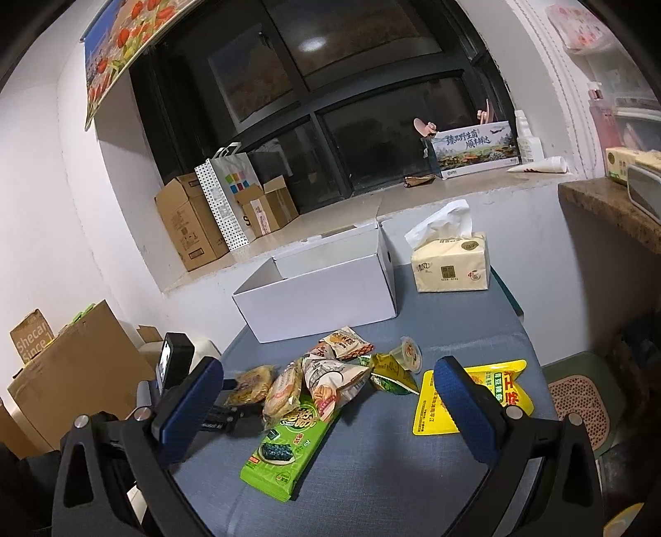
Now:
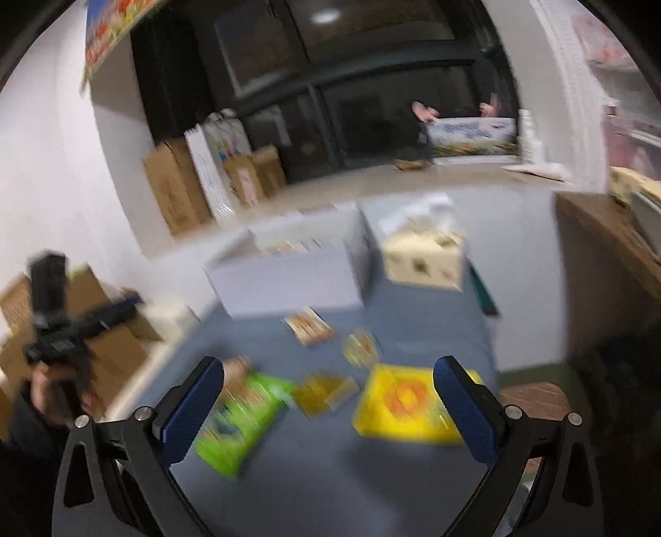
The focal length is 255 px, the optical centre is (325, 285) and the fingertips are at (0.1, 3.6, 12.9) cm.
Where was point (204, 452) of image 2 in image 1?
[250, 476]
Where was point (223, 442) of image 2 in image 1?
[272, 466]
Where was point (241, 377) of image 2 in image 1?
[286, 398]
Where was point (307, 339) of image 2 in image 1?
[347, 355]
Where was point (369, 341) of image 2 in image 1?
[413, 348]
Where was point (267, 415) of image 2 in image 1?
[318, 433]
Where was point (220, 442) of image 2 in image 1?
[269, 465]
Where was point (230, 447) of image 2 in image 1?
[281, 470]
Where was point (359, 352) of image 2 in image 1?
[405, 359]
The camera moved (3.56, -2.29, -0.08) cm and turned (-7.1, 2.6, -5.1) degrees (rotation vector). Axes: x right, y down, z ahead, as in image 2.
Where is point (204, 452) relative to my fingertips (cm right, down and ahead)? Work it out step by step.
Same point in image 1: (250, 476)
Lens distortion: too large to triangulate
Depth by eye ≈ 23.5 cm
Right of the camera ≈ -14.7 cm
Down from the camera ≈ 20.2 cm
From the fingertips = (right, down, depth) - fingertips = (-14.7, 20.2, 23.5) - (0.1, 3.6, 12.9) = (-14.8, 16.6, 10.6) cm
Between the fingers? no
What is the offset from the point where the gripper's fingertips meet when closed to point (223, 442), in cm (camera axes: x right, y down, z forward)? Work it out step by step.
Same point in image 1: (272, 466)
Lens distortion: too large to triangulate
Depth by eye ≈ 24.2 cm
Right of the camera ≈ -12.1 cm
Down from the camera ≈ 18.6 cm
From the fingertips = (right, down, depth) - fingertips = (-12.1, 18.6, 24.2) - (0.1, 3.6, 12.9) = (-12.2, 15.0, 11.3) cm
Between the fingers? no
